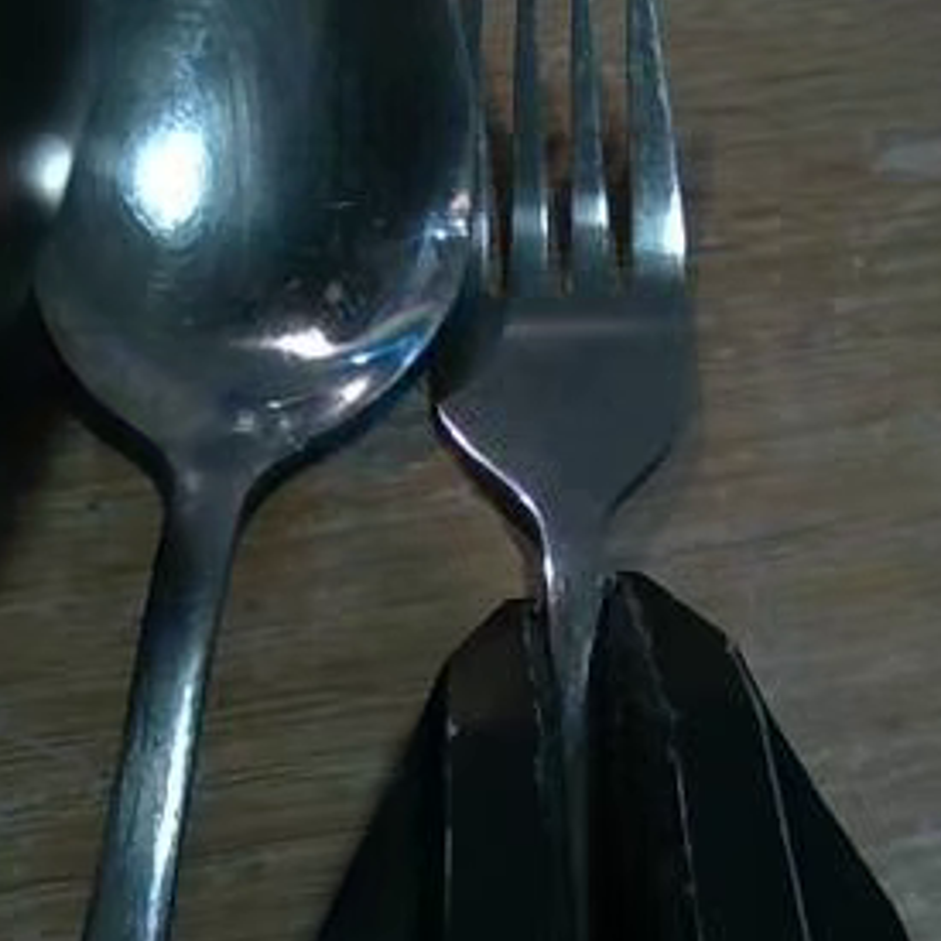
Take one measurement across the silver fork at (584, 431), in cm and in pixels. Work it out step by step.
True span ≈ 1.8 cm
Edge pixels: (435, 405), (668, 447)
Span in pixels = √((668 − 435)² + (447 − 405)²) = 237 px
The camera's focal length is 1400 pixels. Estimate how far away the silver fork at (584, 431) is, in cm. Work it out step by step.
Distance from the camera = focal length × true span ÷ span in pixels = 1400 × 1.8 ÷ 237 = 10.6 cm
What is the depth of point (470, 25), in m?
0.131
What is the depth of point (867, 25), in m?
0.143
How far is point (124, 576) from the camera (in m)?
0.117
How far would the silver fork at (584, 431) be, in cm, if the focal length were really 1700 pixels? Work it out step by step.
Distance from the camera = focal length × true span ÷ span in pixels = 1700 × 1.8 ÷ 237 = 12.9 cm
